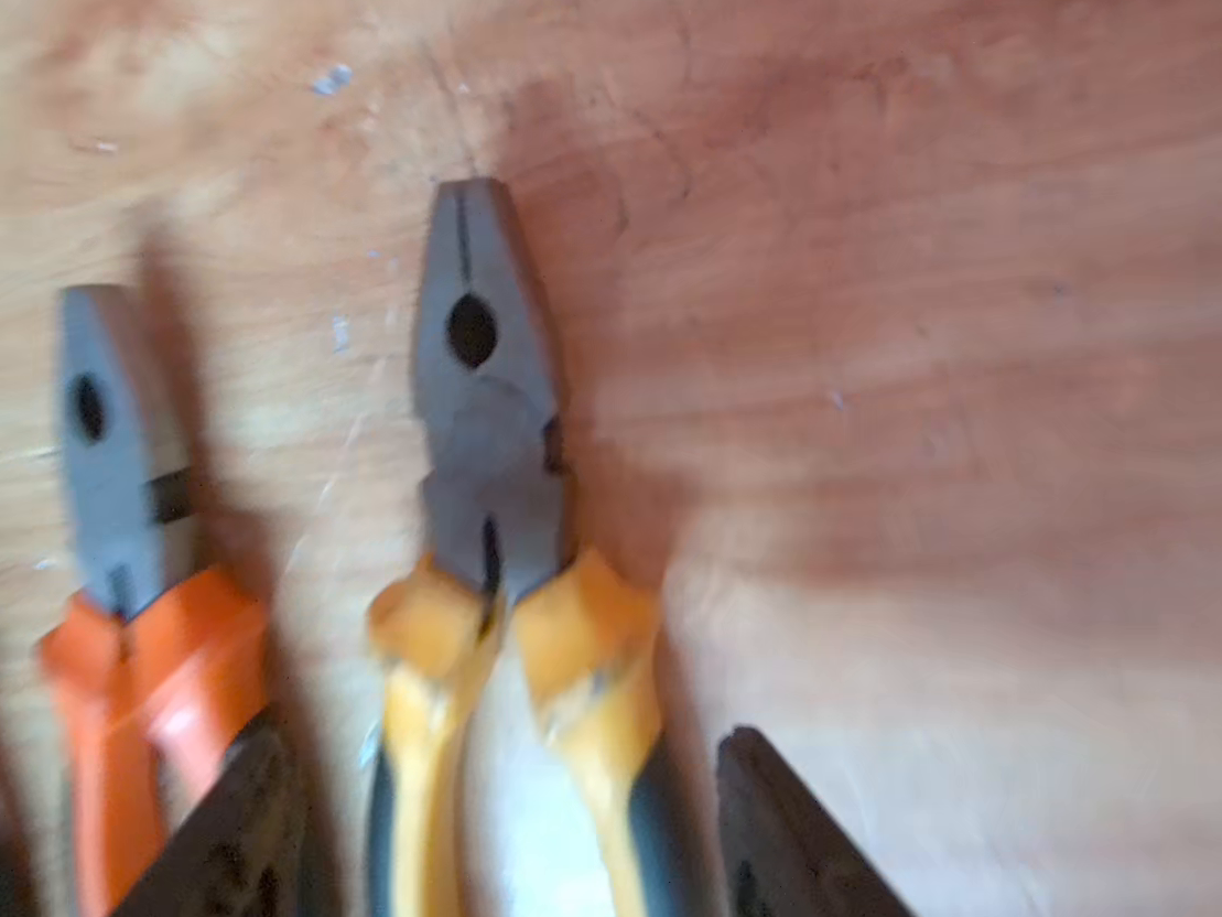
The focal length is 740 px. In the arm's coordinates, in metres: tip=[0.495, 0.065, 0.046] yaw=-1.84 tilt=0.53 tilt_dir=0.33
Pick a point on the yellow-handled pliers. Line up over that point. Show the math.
Yellow-handled pliers: at (499, 567)
Where the gripper would land: (541, 718)
Gap right in the image ~ -0.008 m
Gap up in the image ~ 0.018 m
Image right, in the arm's axes = (cos(yaw), sin(yaw)) = (cos(-1.84), sin(-1.84)) = (-0.266, -0.964)
Image up, in the arm's axes = (-sin(yaw), cos(yaw)) = (0.964, -0.266)
Move = gap right * image right + gap up * image up = -0.008 * (-0.266, -0.964) + 0.018 * (0.964, -0.266) = (0.019, 0.003) m
Goal = tip + move = (0.495, 0.065) + (0.019, 0.003) = (0.514, 0.068) m
Length of the move = sqrt(0.019**2 + 0.003**2) = 0.019 m
Already lined up (within 0.02 m)? 0.019 < 0.02, so yes
